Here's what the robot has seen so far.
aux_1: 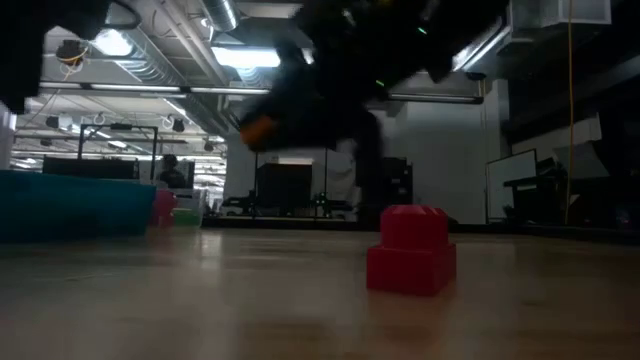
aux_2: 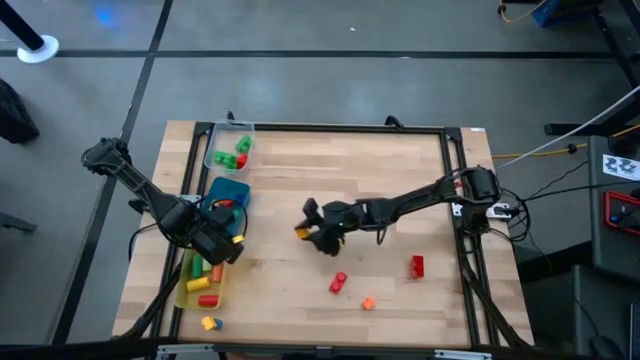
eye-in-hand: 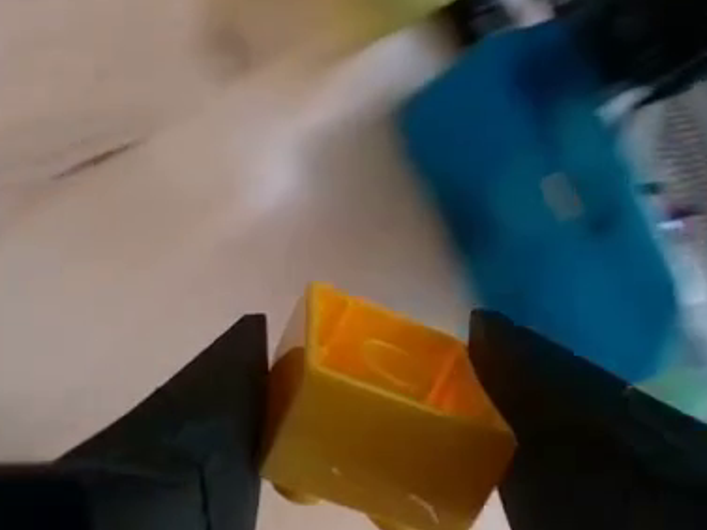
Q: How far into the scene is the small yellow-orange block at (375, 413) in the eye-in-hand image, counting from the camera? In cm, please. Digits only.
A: 8.1
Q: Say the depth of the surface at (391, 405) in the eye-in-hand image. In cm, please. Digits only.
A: 8.1
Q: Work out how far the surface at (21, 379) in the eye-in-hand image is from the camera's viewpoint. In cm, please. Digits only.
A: 16.1
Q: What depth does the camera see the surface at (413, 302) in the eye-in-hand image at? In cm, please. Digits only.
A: 30.2
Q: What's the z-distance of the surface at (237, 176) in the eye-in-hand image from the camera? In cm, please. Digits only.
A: 24.0
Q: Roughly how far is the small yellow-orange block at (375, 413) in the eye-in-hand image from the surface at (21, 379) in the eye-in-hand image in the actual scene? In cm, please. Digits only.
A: 12.4
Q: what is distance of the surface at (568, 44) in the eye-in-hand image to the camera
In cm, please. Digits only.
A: 38.9
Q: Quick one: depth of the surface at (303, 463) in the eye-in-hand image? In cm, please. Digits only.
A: 8.3
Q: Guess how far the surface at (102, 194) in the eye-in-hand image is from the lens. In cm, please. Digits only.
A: 19.4
